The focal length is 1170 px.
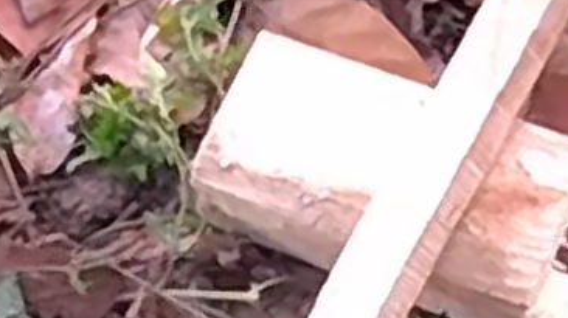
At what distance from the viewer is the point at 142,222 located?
0.628 meters

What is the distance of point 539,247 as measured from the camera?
0.565 metres

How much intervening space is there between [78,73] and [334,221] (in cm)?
17.9

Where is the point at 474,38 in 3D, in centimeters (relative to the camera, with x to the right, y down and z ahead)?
(9.3, -5.9, 56.9)

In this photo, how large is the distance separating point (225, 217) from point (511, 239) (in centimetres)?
15.3

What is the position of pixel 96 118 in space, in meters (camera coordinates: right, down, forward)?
(-0.097, -0.021, 0.611)

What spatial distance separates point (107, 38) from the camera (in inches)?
27.08

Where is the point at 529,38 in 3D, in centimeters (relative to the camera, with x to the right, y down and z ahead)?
(11.7, -5.8, 55.2)

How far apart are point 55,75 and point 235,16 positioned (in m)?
0.112

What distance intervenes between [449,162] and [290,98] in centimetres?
9.9

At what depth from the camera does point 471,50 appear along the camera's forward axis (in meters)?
0.566

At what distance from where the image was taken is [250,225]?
0.618 meters

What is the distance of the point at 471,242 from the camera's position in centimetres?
56.6

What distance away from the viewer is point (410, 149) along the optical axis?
567 millimetres

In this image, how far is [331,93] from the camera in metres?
0.605

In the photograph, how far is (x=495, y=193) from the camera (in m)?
0.569

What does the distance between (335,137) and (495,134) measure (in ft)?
0.275

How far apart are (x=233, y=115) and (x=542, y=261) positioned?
171mm
